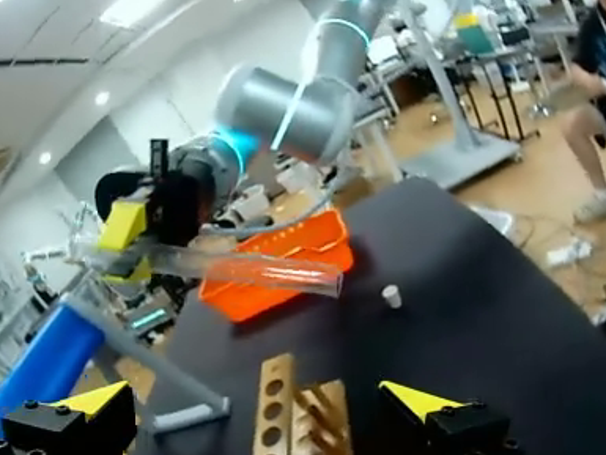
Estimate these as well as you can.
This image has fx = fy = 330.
How far is point 432,52 from where the picture was taken?
Answer: 206 cm
Distance of point 229,5 from the lens?
Answer: 368 cm
Quick one: point 309,446 or point 180,5, which is farther out from the camera?
Answer: point 180,5
Find the depth of point 279,52.
Answer: 468 cm
